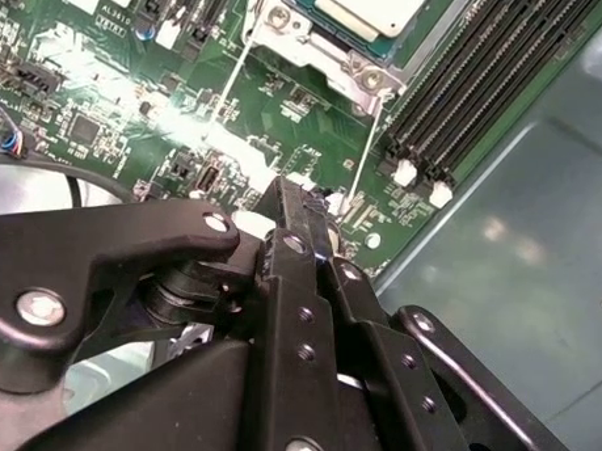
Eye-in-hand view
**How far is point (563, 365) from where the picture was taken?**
It's 16.3 cm away.

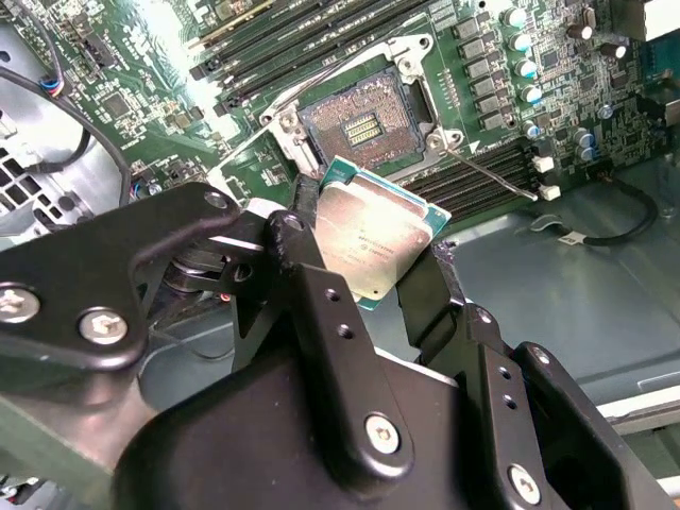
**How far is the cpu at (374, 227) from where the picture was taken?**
It's 14.3 cm away.

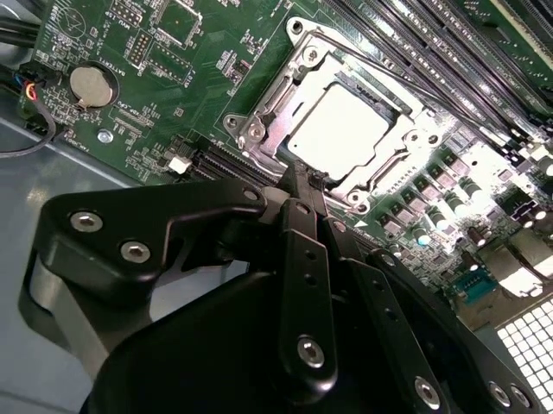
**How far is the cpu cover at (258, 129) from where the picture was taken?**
It's 17.7 cm away.

